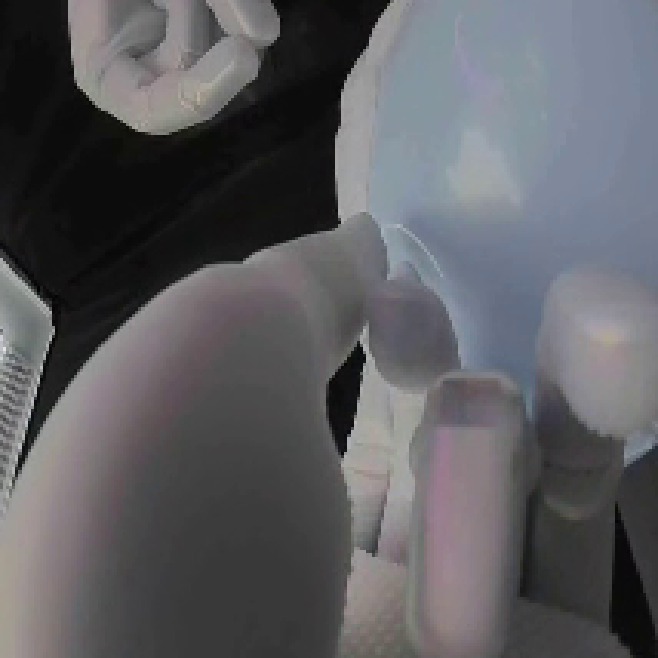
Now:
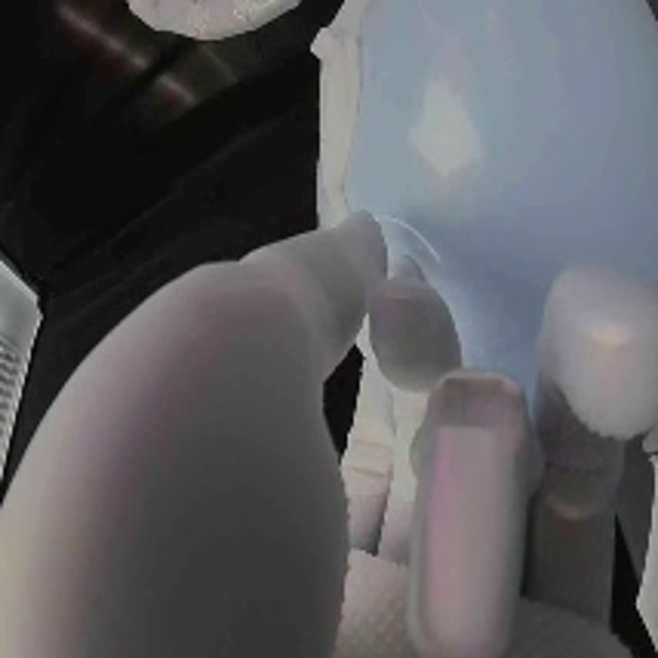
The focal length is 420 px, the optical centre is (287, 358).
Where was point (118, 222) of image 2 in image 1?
[133, 240]
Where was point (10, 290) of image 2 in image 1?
[24, 303]
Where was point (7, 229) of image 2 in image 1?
[22, 242]
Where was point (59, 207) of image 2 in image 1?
[75, 223]
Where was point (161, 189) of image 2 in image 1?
[177, 208]
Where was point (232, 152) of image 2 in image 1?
[249, 173]
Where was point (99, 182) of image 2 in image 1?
[115, 200]
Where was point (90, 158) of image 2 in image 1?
[106, 175]
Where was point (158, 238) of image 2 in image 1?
[173, 258]
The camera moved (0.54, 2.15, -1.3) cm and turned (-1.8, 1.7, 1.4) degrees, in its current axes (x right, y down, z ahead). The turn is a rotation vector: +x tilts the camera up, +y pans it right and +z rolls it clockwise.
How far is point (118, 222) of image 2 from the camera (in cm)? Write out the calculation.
Same point in image 1: (133, 240)
Lens distortion: too large to triangulate
Estimated depth ≈ 135.2 cm
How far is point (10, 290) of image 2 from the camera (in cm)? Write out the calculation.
Same point in image 1: (24, 303)
Lens distortion: too large to triangulate
Estimated depth ≈ 137.5 cm
